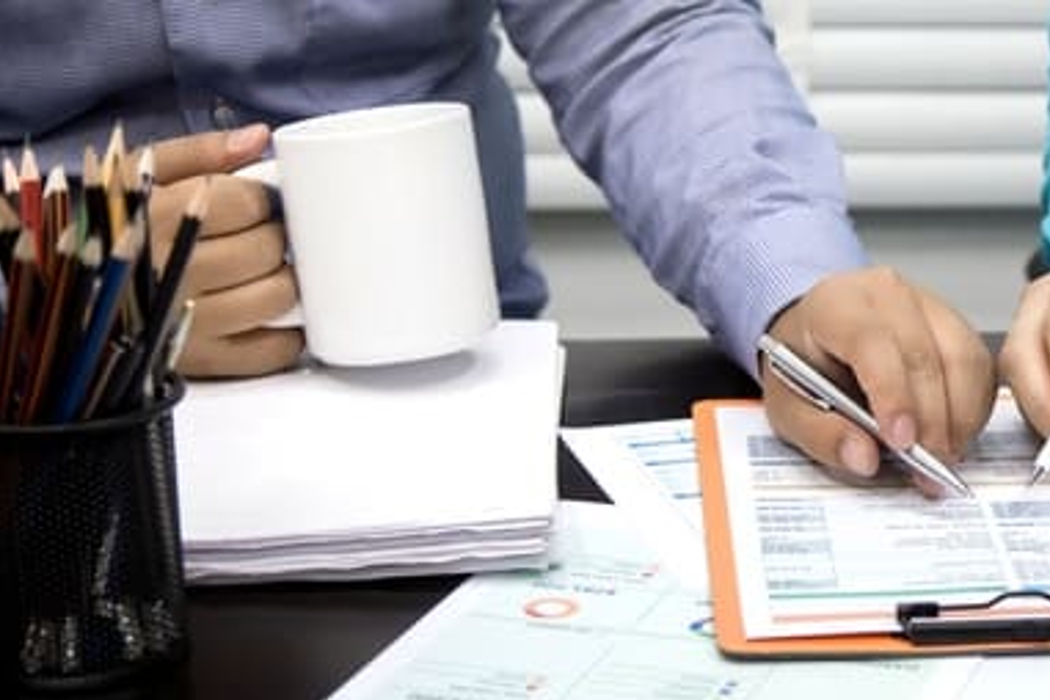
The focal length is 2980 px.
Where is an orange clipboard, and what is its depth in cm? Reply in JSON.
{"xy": [979, 615], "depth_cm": 105.2}
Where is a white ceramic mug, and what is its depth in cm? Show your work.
Location: (387, 232)
Edge pixels: (362, 111), (412, 359)
Apparent size = √((412 − 362)² + (359 − 111)²) = 253 px
Actual size ≈ 10.0 cm
Depth = focal length × actual size ÷ apparent size = 2980 × 10.0 ÷ 253 = 117.8 cm
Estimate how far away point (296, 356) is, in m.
1.241
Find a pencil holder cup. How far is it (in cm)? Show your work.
Location: (64, 547)
Edge pixels: (64, 425), (64, 687)
Apparent size = 687 − 425 = 262 px
Actual size ≈ 8.6 cm
Depth = focal length × actual size ÷ apparent size = 2980 × 8.6 ÷ 262 = 97.8 cm
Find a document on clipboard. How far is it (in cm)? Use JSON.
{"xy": [990, 549], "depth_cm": 110.5}
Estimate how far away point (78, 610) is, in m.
0.990
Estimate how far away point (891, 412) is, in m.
1.150
